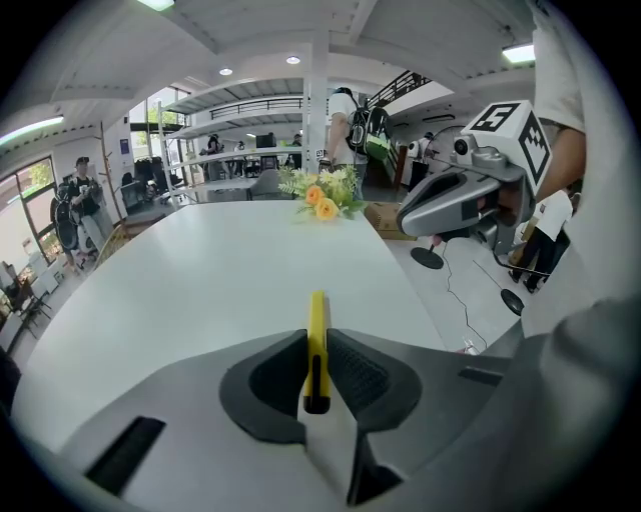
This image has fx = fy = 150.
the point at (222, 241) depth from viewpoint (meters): 0.244
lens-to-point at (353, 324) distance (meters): 0.132
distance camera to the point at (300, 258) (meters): 0.211
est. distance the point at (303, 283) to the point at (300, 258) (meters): 0.049
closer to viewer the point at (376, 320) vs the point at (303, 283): point at (376, 320)
